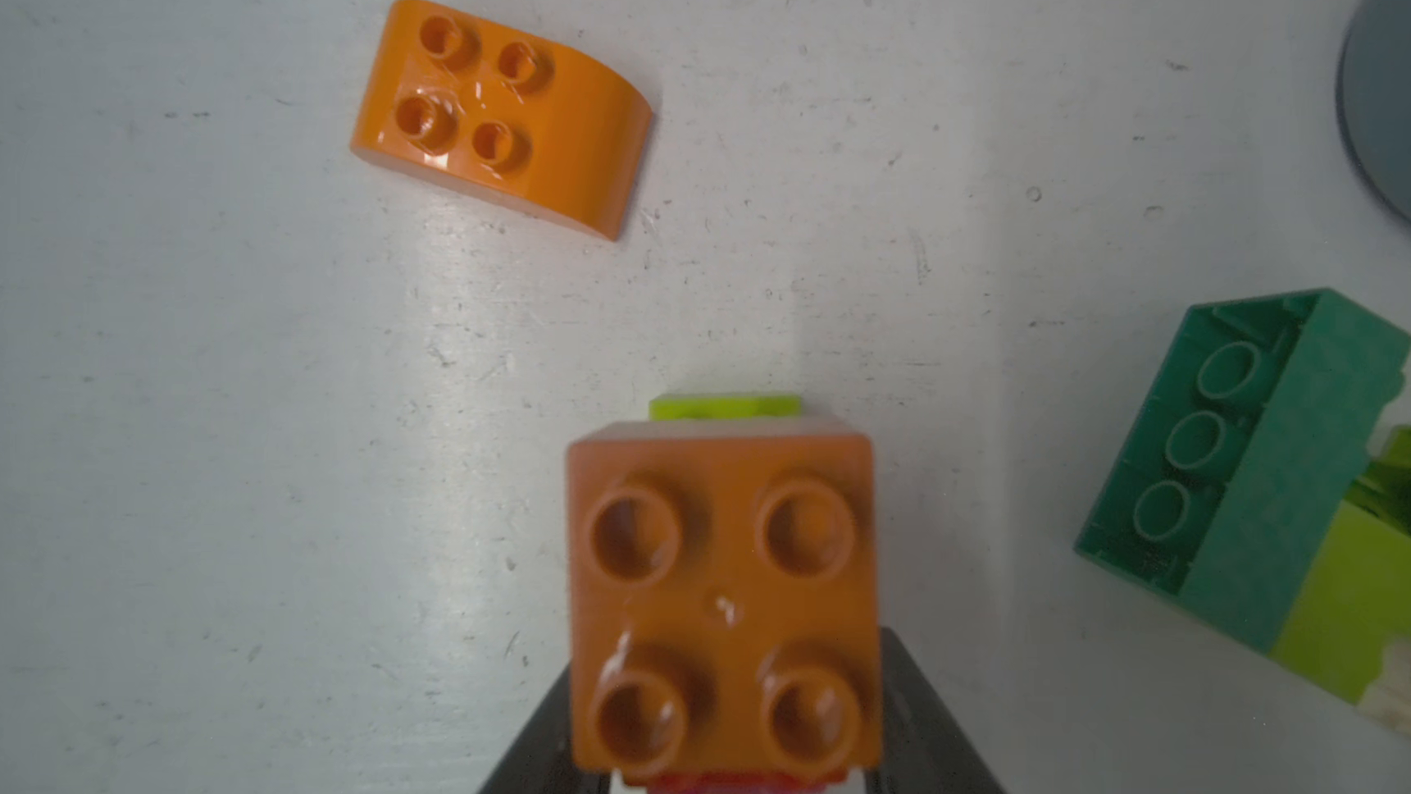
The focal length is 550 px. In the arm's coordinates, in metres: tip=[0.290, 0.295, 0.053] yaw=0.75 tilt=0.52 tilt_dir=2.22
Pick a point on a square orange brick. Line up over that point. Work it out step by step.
Square orange brick: pixel (719, 578)
Spot straight below the gripper: (705, 581)
Offset right in the picture ≈ -0.004 m
Offset up in the picture ≈ 0.024 m
Picture right, in the arm's axes = (cos(yaw), sin(yaw)) = (cos(0.75), sin(0.75)) = (0.732, 0.682)
Picture up, in the arm's axes = (-sin(yaw), cos(yaw)) = (-0.682, 0.732)
Move = offset right × picture right + offset up × picture up = -0.004 × (0.732, 0.682) + 0.024 × (-0.682, 0.732) = (-0.019, 0.015) m
Goal = tip + move = (0.290, 0.295) + (-0.019, 0.015) = (0.271, 0.310) m
Length of the move = √((-0.019)² + 0.015²) = 0.024 m
Lined up before the move (within 0.02 m)? 0.024 ≥ 0.02, so no
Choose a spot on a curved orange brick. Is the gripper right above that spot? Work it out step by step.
Curved orange brick: pixel (502, 115)
Spot straight below the gripper: (705, 581)
Offset right in the picture ≈ -0.044 m
Offset up in the picture ≈ 0.097 m
Picture right, in the arm's axes = (cos(yaw), sin(yaw)) = (cos(0.75), sin(0.75)) = (0.732, 0.682)
Picture up, in the arm's axes = (-sin(yaw), cos(yaw)) = (-0.682, 0.732)
Move = offset right × picture right + offset up × picture up = -0.044 × (0.732, 0.682) + 0.097 × (-0.682, 0.732) = (-0.098, 0.041) m
Goal = tip + move = (0.290, 0.295) + (-0.098, 0.041) = (0.192, 0.336) m
Length of the move = √((-0.098)² + 0.041²) = 0.106 m
Lined up (within 0.02 m)? 0.106 ≥ 0.02, so no
